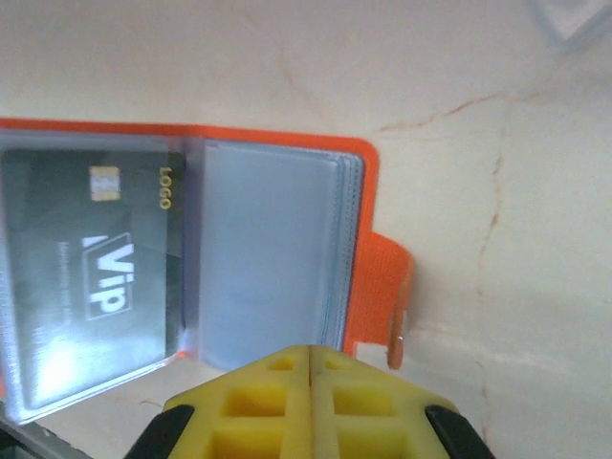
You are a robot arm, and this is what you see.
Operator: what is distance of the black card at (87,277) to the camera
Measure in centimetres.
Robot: 12.3 centimetres
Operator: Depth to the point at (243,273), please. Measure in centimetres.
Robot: 15.1 centimetres
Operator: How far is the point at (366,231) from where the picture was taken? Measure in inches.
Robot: 5.1 inches
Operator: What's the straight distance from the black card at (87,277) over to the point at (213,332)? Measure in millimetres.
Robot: 59 millimetres
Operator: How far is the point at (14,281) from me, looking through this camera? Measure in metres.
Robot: 0.109 metres
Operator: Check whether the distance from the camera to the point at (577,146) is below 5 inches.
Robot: yes
